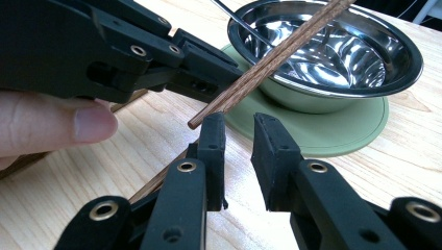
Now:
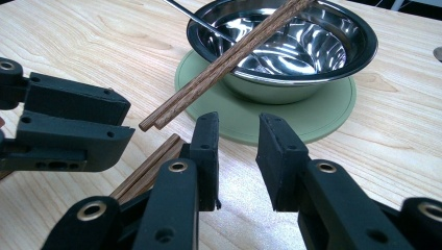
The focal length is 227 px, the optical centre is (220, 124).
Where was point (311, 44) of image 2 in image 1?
[349, 56]
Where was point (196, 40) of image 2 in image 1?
[237, 40]
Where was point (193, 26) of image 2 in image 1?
[234, 25]
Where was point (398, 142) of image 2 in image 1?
[431, 164]
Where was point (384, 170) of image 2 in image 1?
[416, 191]
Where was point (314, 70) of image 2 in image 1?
[348, 83]
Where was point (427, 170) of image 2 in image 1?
out of view
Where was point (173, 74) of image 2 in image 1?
hidden
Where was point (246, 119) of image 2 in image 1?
hidden
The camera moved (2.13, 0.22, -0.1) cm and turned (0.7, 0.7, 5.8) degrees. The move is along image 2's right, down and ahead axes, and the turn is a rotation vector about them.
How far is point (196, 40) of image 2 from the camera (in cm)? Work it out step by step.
Match in image 1: (237, 40)
Lens distortion: small
Corrected for the turn = (237, 40) rotated by (-0.7, -0.7, -5.8) degrees = (226, 42)
Shift in x = 226 − 196 = 30 px
Pixels from centre = 226 − 220 = 6 px
Depth = (focal length × move right − pixels from centre × move ahead) ÷ shift = (227 × 2.13 − 6 × (-0.1)) ÷ 30 = (483.51 − (-0.6)) ÷ 30 = 484.11 ÷ 30 = 16.1 cm
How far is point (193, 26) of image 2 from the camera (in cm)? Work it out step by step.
Match in image 1: (234, 25)
Lens distortion: small
Corrected for the turn = (234, 25) rotated by (-0.7, -0.7, -5.8) degrees = (221, 28)
Shift in x = 221 − 193 = 28 px
Pixels from centre = 221 − 220 = 1 px
Depth = (focal length × move right − pixels from centre × move ahead) ÷ shift = (227 × 2.13 − 1 × (-0.1)) ÷ 28 = (483.51 − (-0.1)) ÷ 28 = 483.61 ÷ 28 = 17.3 cm
